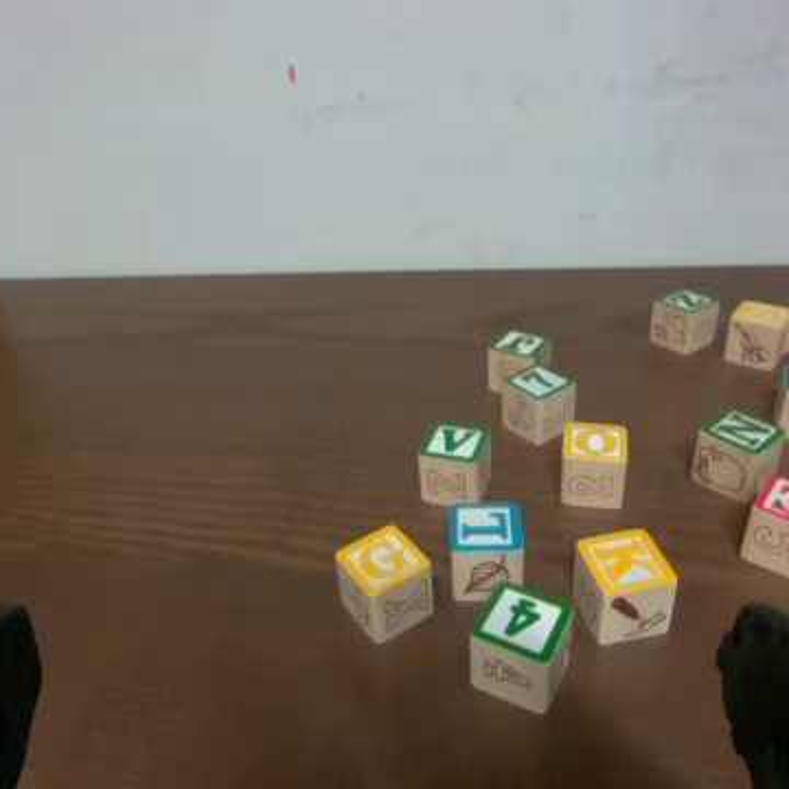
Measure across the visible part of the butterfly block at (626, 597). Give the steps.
Physical size: about 4.1 cm
Edges: (614, 532), (635, 638)
Size in the image = sqrt((635 - 614)^2 + (638 - 532)^2) = 108 px
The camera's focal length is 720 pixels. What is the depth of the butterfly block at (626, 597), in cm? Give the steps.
Depth = focal length * physical size / size in the image = 720 * 4.1 / 108 = 27.3 cm
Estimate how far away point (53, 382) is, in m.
0.512
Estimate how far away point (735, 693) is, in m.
0.093
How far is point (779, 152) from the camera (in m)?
0.523
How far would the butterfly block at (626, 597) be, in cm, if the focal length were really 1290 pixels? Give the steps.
Depth = focal length * physical size / size in the image = 1290 * 4.1 / 108 = 49.0 cm
